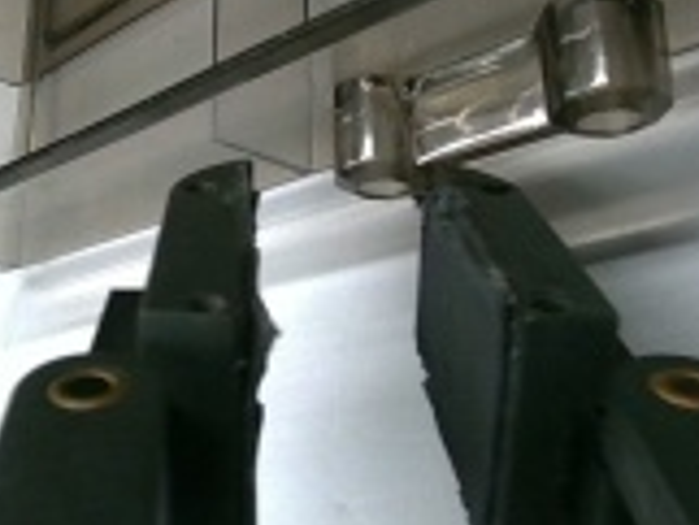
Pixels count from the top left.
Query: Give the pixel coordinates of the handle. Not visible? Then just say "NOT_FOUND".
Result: (501, 88)
